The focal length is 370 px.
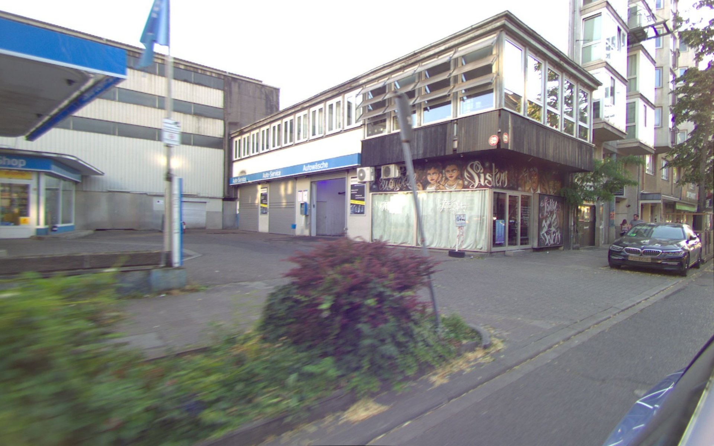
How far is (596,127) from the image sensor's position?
58.9 ft

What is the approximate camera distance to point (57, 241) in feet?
44.2

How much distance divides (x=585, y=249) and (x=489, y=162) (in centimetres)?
724

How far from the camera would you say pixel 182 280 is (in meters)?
6.29

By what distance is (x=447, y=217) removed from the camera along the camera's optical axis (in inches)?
559

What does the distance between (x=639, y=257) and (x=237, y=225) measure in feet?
79.5

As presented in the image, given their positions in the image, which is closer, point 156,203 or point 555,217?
point 555,217

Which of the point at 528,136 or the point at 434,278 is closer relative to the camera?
the point at 434,278

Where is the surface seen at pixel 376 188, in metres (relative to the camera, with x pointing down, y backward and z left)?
(-1.28, -16.21, -1.08)

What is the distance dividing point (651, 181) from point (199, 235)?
1226 inches

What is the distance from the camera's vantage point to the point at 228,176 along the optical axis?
2721 centimetres

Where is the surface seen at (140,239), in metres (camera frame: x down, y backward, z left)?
(0.87, -16.51, 9.47)

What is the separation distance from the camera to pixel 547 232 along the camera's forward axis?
15614 mm

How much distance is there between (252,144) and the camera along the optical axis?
82.0 ft

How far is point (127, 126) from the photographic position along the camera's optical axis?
23255 millimetres

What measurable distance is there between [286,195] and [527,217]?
13284mm

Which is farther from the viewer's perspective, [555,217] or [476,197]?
[555,217]

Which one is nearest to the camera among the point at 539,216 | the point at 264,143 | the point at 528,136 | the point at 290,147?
the point at 528,136

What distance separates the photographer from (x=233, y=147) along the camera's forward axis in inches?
1075

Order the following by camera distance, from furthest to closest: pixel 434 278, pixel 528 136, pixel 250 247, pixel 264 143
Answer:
1. pixel 264 143
2. pixel 250 247
3. pixel 528 136
4. pixel 434 278

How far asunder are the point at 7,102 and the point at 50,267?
27.1 ft

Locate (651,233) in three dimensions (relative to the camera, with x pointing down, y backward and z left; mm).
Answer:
(457, -11763, -9548)

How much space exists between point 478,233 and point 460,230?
868 millimetres
